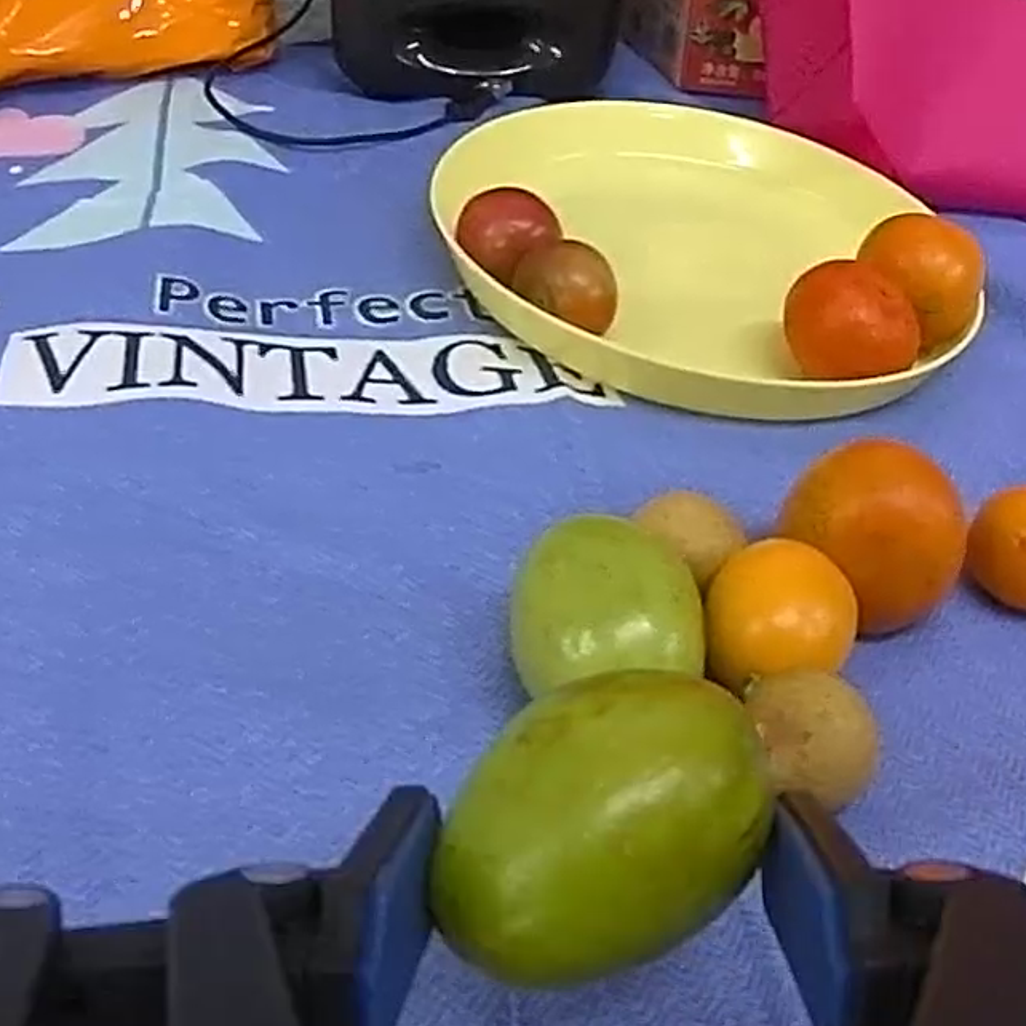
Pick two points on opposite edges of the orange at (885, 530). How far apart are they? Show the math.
True size ≈ 4.1 cm
Edge pixels: (823, 455), (942, 599)
Size in the image = √((942 − 823)² + (599 − 455)²) = 187 px
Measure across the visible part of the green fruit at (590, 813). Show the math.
True size ≈ 3.5 cm
Edge pixels: (555, 690), (633, 963)
Size in the image = √((633 − 555)² + (963 − 690)²) = 284 px
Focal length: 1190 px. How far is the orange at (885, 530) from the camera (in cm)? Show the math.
Depth = focal length × true size / size in the image = 1190 × 4.1 / 187 = 26.1 cm
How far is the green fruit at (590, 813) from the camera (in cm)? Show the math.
Depth = focal length × true size / size in the image = 1190 × 3.5 / 284 = 14.7 cm
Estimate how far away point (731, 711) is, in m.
0.149
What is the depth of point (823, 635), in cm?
23.0
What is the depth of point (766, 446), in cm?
32.4
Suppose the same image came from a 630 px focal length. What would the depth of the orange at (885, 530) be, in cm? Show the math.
Depth = focal length × true size / size in the image = 630 × 4.1 / 187 = 13.8 cm
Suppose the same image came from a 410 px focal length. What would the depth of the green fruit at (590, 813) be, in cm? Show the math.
Depth = focal length × true size / size in the image = 410 × 3.5 / 284 = 5.1 cm
